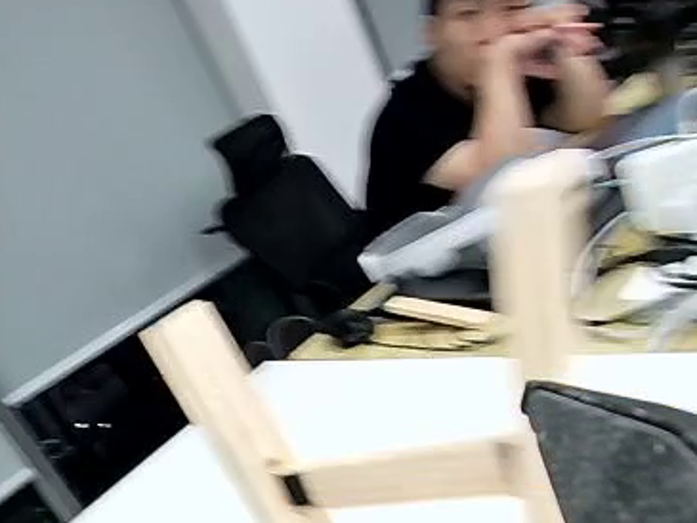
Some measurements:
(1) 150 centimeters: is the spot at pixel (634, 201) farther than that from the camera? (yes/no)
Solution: No
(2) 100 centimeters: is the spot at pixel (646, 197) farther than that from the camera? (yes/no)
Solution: No
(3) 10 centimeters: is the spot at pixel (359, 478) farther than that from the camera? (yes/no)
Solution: Yes
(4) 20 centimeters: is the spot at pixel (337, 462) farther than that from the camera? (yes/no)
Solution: Yes
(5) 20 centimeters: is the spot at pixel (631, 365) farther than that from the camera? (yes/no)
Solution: Yes
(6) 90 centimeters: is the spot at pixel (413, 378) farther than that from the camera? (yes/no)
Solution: No
